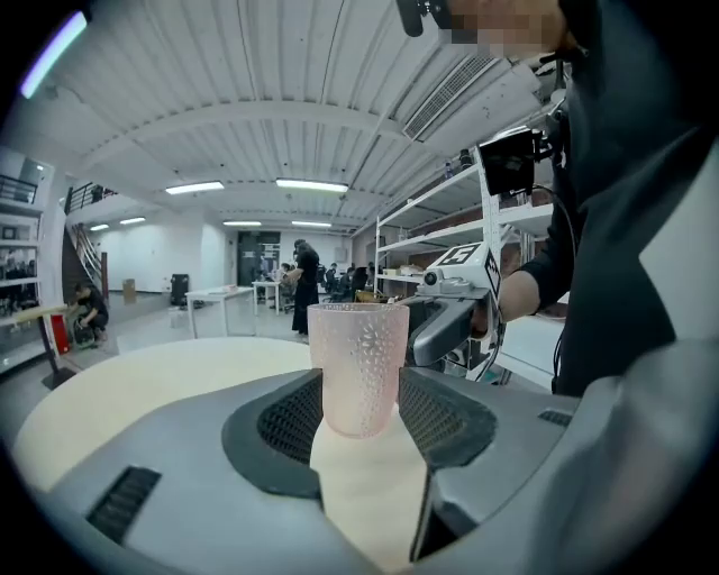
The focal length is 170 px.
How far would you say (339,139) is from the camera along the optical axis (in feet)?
6.550

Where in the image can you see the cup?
(357,365)

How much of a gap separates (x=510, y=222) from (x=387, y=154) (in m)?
2.322

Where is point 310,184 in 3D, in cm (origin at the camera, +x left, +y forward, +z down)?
(91.9, 271.3, -189.6)

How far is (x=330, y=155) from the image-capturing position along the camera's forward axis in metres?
2.381

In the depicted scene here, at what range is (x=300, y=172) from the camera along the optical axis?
9.435ft

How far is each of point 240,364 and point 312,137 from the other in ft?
9.326

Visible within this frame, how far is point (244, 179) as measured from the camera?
285.6 centimetres

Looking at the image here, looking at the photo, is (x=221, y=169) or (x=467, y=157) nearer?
(x=467, y=157)

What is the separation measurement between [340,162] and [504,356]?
3.438m

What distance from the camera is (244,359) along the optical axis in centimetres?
56.5

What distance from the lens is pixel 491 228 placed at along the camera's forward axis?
0.969 meters

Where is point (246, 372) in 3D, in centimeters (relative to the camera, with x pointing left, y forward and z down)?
(41.0, 50.5, 29.4)

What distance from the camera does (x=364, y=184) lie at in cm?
341.1

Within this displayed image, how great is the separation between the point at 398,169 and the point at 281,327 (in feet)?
12.395

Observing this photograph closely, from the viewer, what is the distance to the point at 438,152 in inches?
65.47

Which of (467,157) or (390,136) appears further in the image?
(390,136)

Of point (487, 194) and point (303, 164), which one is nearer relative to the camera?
point (487, 194)
